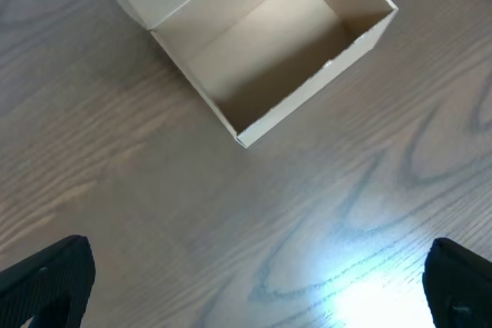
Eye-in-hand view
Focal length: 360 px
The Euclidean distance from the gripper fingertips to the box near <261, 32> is 15in.
